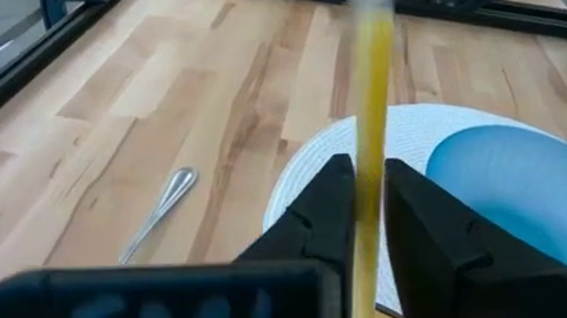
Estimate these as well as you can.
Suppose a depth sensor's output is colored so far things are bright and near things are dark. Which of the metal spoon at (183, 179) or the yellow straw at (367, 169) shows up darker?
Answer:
the yellow straw
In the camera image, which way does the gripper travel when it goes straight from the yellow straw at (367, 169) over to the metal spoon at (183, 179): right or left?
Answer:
left
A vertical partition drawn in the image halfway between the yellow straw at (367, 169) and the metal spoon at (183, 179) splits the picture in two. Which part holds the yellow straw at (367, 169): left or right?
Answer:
right
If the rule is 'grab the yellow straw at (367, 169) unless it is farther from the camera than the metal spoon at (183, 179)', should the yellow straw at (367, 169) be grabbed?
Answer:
yes
